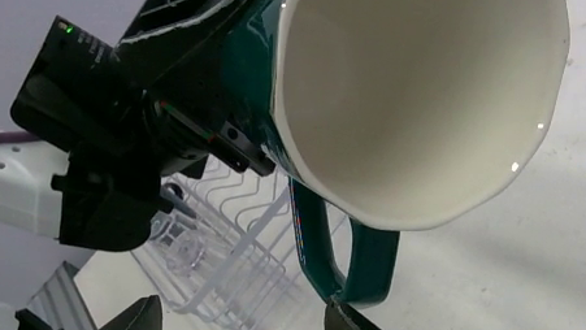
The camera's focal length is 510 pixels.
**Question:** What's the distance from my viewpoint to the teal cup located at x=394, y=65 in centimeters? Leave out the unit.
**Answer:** 16.0

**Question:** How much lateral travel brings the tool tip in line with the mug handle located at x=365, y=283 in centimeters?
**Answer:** 4.0 to the right

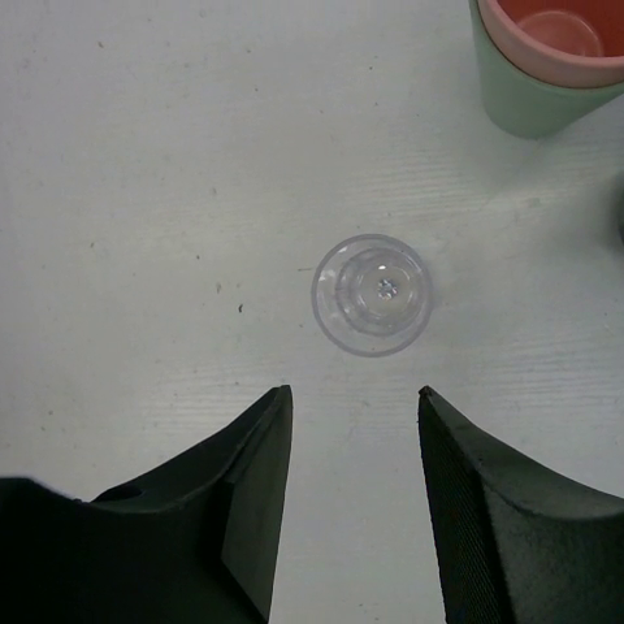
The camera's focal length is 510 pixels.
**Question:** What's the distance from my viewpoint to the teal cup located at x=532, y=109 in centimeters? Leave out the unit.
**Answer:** 23.0

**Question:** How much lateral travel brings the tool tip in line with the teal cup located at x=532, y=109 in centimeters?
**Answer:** 8.1 to the right

